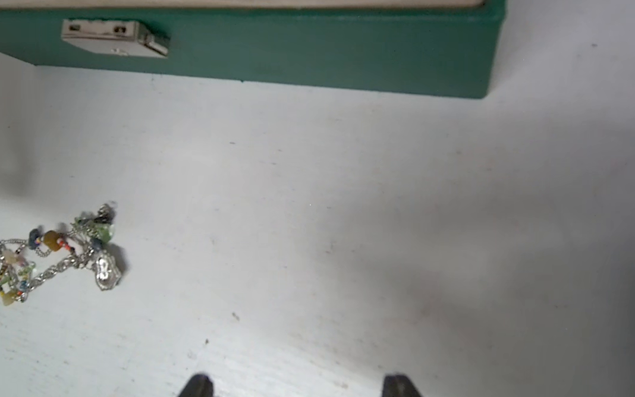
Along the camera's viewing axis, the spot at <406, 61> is 0.115 m out.
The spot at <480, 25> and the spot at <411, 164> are 0.059 m apart.
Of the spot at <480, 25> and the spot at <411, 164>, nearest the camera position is the spot at <480, 25>.
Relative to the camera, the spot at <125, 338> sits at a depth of 0.177 m.
